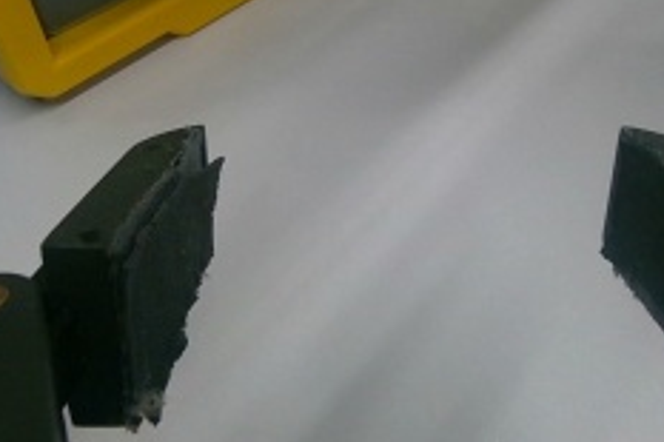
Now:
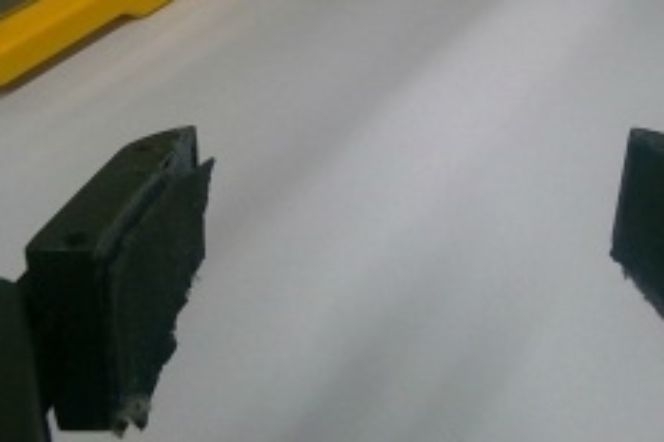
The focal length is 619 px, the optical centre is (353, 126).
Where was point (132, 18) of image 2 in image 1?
[175, 37]
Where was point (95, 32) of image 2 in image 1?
[140, 49]
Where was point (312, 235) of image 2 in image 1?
[348, 241]
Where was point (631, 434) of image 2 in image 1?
[663, 438]
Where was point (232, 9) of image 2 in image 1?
[269, 30]
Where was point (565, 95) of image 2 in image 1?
[590, 114]
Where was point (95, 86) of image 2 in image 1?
[140, 99]
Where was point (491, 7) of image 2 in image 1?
[516, 31]
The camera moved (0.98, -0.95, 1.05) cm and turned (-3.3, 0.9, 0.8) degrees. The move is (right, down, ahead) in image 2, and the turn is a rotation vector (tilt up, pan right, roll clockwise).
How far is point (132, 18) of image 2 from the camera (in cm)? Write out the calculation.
Match in image 1: (175, 37)
Lens distortion: small
Without the rotation = (175, 37) rotated by (3.3, -0.9, -0.8) degrees = (161, 2)
Shift in x = 161 - 132 = 29 px
Pixels from centre = 161 - 353 = -192 px
Depth = (focal length * move right - pixels from centre * move ahead) / shift = (619 * 0.98 - (-192) * 1.05) / 29 = (606.62 - (-201.6)) / 29 = 808.22 / 29 = 27.9 cm
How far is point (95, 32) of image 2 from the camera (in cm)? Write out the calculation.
Match in image 1: (140, 49)
Lens distortion: small
Without the rotation = (140, 49) rotated by (3.3, -0.9, -0.8) degrees = (126, 15)
Shift in x = 126 - 95 = 31 px
Pixels from centre = 126 - 353 = -227 px
Depth = (focal length * move right - pixels from centre * move ahead) / shift = (619 * 0.98 - (-227) * 1.05) / 31 = (606.62 - (-238.35)) / 31 = 844.97 / 31 = 27.3 cm
